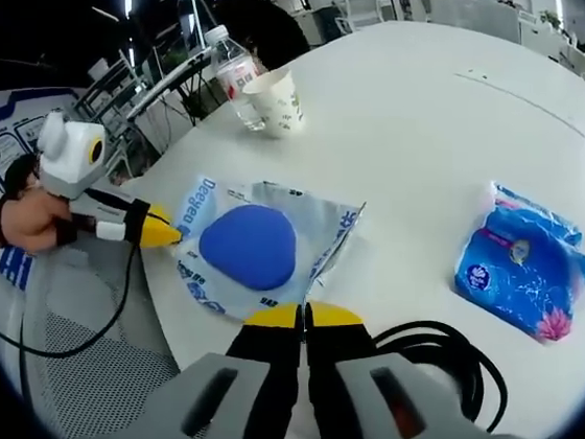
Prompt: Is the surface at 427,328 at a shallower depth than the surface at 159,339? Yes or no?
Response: Yes

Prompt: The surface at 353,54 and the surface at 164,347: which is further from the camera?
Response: The surface at 353,54

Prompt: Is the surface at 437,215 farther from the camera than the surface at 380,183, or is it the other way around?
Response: The surface at 380,183

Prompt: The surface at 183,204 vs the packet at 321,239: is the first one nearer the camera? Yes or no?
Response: No

